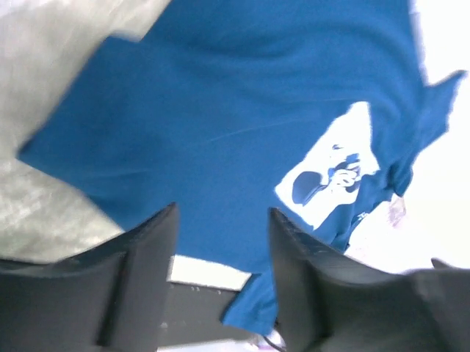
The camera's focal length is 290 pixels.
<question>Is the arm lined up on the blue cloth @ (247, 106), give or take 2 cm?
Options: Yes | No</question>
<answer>No</answer>
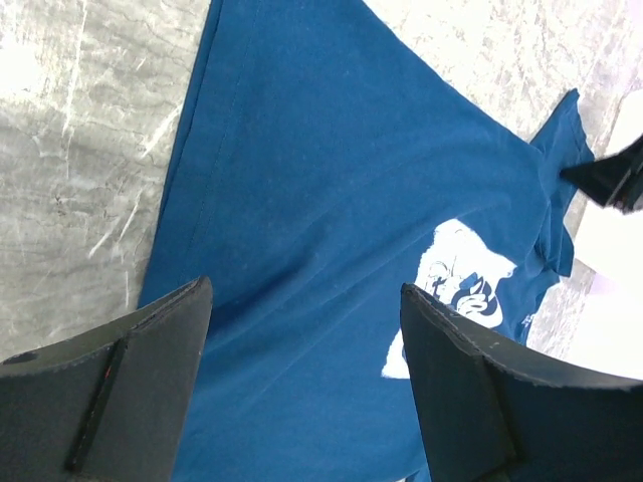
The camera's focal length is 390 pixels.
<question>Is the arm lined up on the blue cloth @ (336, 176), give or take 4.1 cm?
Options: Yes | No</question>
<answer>No</answer>
